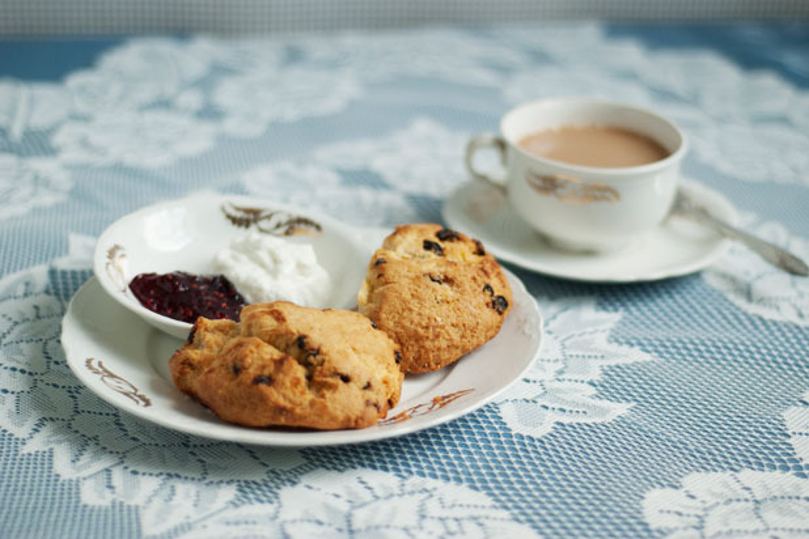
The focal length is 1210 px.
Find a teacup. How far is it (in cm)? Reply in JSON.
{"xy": [584, 187], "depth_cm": 55.2}
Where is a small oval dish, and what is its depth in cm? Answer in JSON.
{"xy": [214, 233], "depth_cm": 54.7}
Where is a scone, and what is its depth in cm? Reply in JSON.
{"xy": [292, 366], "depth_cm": 42.8}
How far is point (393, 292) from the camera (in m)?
0.476
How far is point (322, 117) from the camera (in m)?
0.734
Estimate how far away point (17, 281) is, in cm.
53.6
